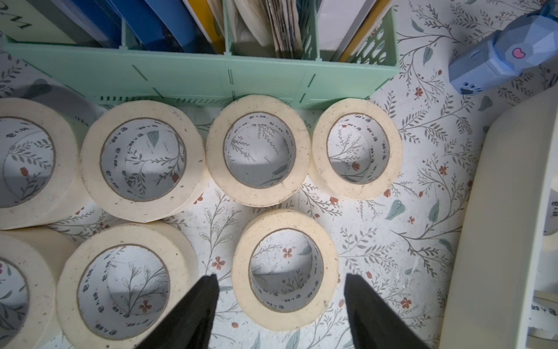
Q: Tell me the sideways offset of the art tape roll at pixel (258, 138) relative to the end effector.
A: Looks like 1.0 in to the left.
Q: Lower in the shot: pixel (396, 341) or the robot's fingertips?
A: Pixel (396, 341) is lower in the shot.
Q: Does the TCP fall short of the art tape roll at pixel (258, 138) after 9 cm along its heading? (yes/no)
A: yes
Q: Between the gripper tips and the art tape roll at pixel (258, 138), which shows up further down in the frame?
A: The gripper tips are further down in the frame.
